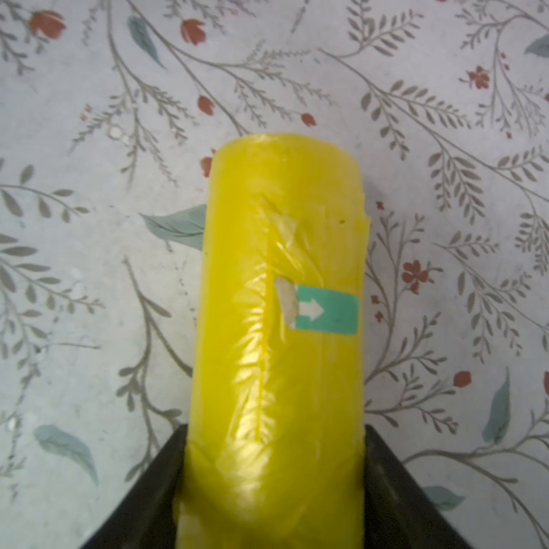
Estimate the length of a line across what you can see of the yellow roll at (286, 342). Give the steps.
Actual size ≈ 4.6 cm
Edges: (197, 341), (362, 344)
Apparent size = √((362 − 197)² + (344 − 341)²) = 165 px
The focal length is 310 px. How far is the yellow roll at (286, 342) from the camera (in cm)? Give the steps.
Distance = focal length × actual size / apparent size = 310 × 4.6 / 165 = 8.6 cm
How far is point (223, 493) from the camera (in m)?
0.071
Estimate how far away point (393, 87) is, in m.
0.152
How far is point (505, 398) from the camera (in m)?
0.142
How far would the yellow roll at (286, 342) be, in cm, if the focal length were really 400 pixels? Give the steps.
Distance = focal length × actual size / apparent size = 400 × 4.6 / 165 = 11.2 cm
